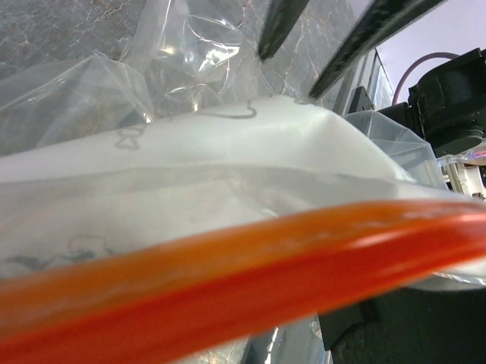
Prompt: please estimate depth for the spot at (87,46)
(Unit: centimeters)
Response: 13.4 centimeters

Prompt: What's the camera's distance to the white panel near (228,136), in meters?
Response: 0.059 meters

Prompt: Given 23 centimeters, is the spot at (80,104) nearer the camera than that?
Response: yes

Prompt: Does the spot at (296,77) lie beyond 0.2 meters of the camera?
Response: yes

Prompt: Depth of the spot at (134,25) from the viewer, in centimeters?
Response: 15.6 centimeters

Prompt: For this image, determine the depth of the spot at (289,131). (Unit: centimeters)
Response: 6.2 centimeters

